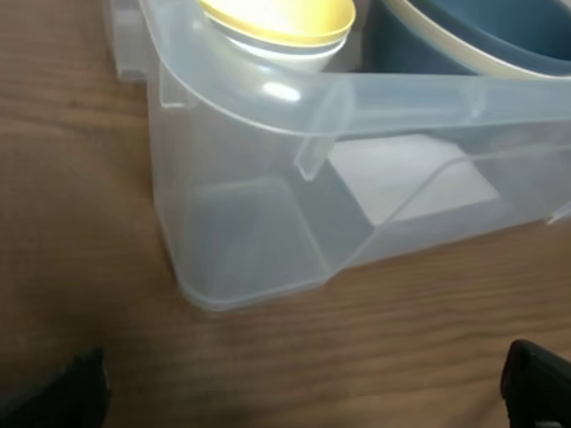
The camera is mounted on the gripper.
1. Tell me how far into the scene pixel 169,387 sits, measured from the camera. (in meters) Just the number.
0.167
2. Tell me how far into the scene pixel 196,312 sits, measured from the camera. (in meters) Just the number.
0.190
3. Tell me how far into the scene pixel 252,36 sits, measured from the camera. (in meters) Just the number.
0.242
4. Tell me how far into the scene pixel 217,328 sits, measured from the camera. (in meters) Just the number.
0.188
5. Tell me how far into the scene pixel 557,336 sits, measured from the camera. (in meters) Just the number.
0.244
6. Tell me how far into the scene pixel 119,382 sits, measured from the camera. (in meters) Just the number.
0.163
